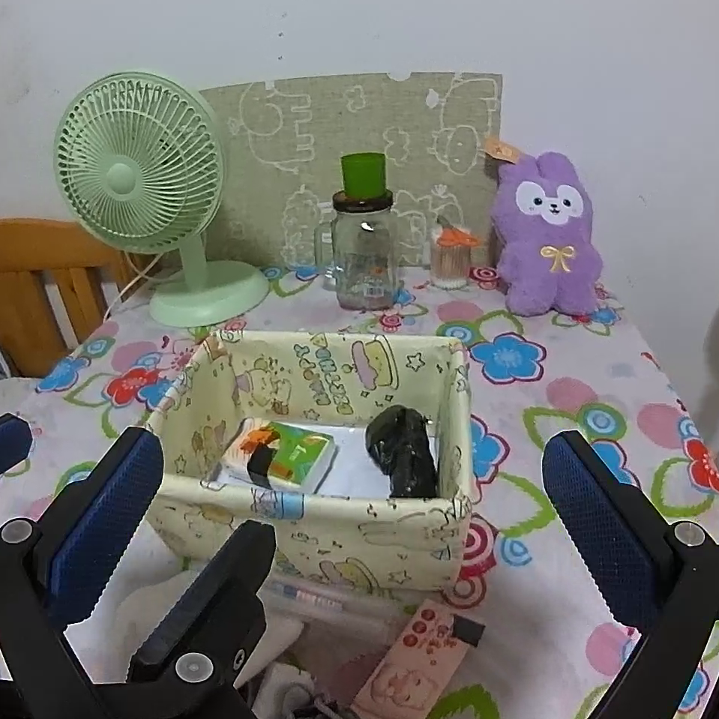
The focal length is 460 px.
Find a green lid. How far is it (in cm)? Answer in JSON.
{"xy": [361, 169], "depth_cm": 50.4}
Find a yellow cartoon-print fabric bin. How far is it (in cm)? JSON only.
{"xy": [324, 378], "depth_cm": 35.4}
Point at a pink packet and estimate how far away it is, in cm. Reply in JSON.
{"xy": [411, 676], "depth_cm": 19.0}
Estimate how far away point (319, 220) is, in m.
0.68
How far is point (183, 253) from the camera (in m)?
0.59
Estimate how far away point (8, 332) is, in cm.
84.5
